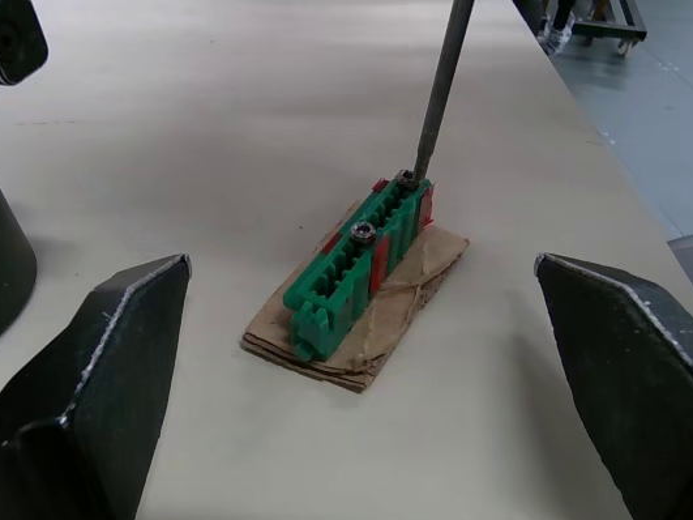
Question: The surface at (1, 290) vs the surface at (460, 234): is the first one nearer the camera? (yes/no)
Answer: yes

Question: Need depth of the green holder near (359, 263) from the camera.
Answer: about 3.9 inches

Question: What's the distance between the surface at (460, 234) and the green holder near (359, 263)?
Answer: about 1.4 inches

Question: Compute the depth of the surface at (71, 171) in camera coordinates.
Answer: about 5.3 inches

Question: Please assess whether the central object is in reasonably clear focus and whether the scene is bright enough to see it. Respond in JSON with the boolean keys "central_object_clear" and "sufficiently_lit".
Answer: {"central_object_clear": true, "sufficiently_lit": true}

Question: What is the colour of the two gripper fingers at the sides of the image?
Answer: The gripper fingers are black.

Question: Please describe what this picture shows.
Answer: A green, slotted plastic part with red patches and metal screws rests on a piece of cardboard on a pale work surface, with a thin metal rod touching its far end and dark gripper fingers on either side.

